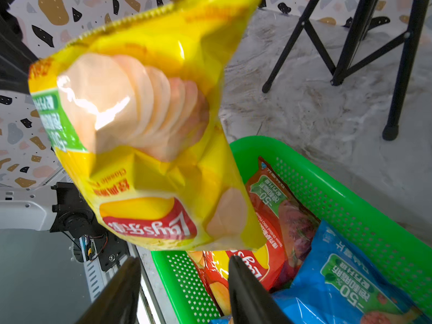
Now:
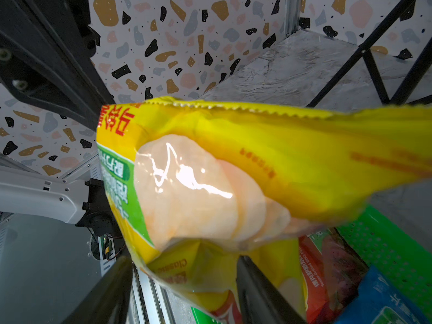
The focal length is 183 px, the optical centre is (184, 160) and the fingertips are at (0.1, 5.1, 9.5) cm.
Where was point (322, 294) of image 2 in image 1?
[282, 254]
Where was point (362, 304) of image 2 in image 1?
[314, 255]
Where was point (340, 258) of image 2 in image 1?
[295, 219]
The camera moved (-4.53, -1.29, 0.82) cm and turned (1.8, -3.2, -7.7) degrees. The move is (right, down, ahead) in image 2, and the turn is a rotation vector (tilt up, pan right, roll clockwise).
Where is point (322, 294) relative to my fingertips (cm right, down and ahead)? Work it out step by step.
Match in image 1: (282, 254)
Lens distortion: small
Without the rotation = (282, 254) rotated by (-1.8, 3.2, 7.7) degrees = (283, 278)
Shift in x = 283 − 322 = -39 px
Pixels from centre = 283 − 184 = 99 px
Depth = (focal length × move right − pixels from centre × move ahead) / shift = (183 × (-4.53) − 99 × 0.82) / (-39) = (-828.99 − 81.18) / (-39) = -910.17 / (-39) = 23.3 cm
Right of the camera ≈ 17.8 cm
Down from the camera ≈ 15.9 cm
From the fingertips = (right, down, depth) − fingertips = (17.8, 15.9, 23.3) − (0.1, 5.1, 9.5) = (17.7, 10.8, 13.8) cm
Between the fingers? no
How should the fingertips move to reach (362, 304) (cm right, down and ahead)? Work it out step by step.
Match in image 1: (314, 255)
Lens distortion: small
Without the rotation = (314, 255) rotated by (-1.8, 3.2, 7.7) degrees = (317, 285)
Shift in x = 317 − 362 = -45 px
Pixels from centre = 317 − 184 = 133 px
Depth = (focal length × move right − pixels from centre × move ahead) / shift = (183 × (-4.53) − 133 × 0.82) / (-45) = (-828.99 − 109.06) / (-45) = -938.05 / (-45) = 20.8 cm
Right of the camera ≈ 20.4 cm
Down from the camera ≈ 15.3 cm
From the fingertips = (right, down, depth) − fingertips = (20.4, 15.3, 20.8) − (0.1, 5.1, 9.5) = (20.3, 10.2, 11.3) cm
Between the fingers? no
